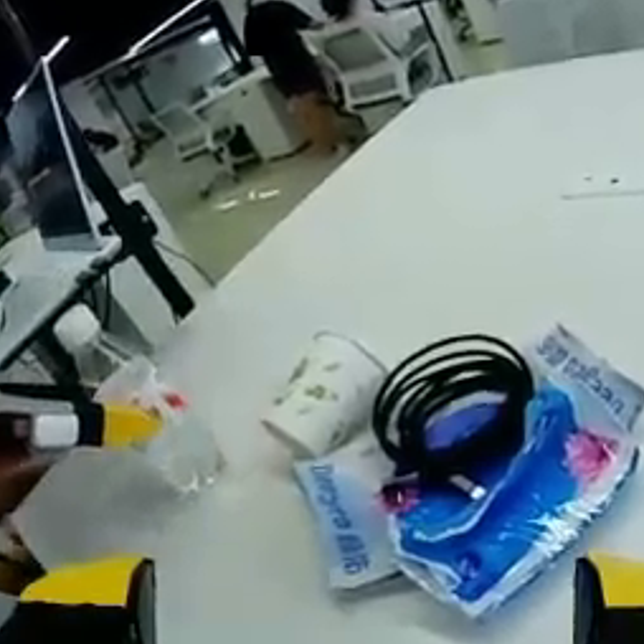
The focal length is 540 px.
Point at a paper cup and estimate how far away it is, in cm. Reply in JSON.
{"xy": [328, 401], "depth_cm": 36.1}
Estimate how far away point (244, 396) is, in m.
0.49
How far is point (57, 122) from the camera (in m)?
0.52
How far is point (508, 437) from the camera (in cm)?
29.2
